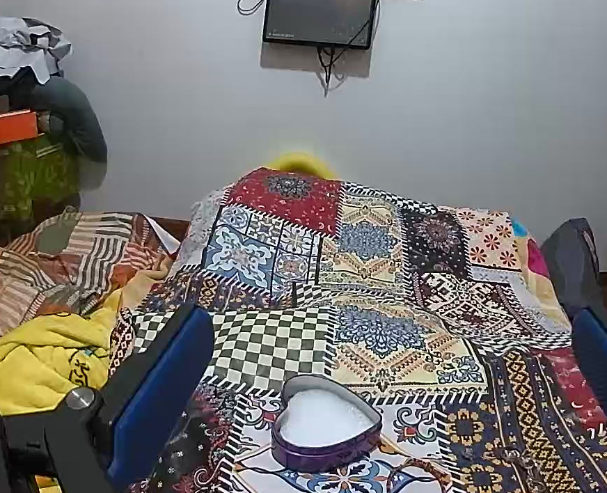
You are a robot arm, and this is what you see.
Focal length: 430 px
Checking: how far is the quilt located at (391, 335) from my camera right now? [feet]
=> The camera is 1.6 feet from the quilt located at (391, 335).
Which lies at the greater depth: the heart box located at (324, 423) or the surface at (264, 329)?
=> The surface at (264, 329) is deeper.
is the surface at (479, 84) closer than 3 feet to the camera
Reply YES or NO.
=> NO
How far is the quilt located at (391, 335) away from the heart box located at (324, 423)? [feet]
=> Roughly 0.5 feet.
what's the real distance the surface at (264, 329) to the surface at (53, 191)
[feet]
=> Close to 4.8 feet.
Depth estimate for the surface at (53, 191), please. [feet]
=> 5.0 feet.
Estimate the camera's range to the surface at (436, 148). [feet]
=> I'd say 5.2 feet.
